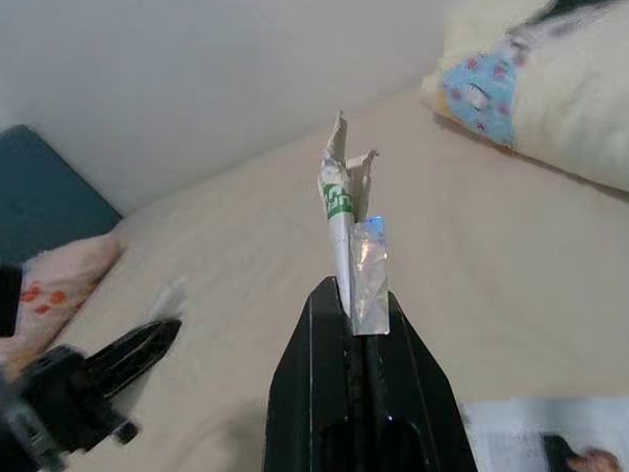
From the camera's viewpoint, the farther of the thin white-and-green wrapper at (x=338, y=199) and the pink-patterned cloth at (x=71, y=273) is the pink-patterned cloth.
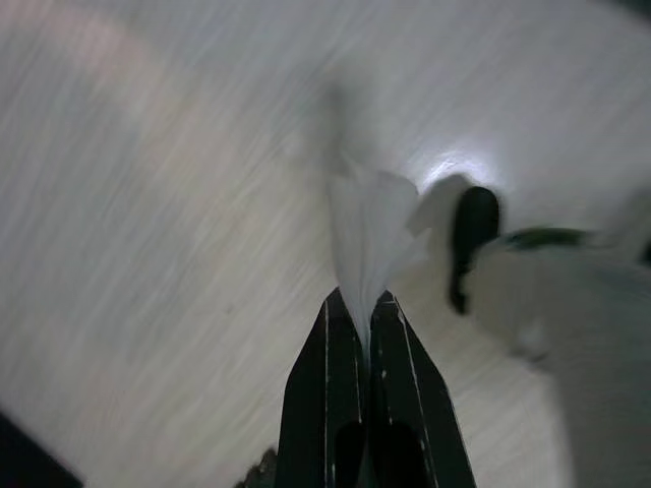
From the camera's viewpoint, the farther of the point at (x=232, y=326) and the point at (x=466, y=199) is the point at (x=232, y=326).
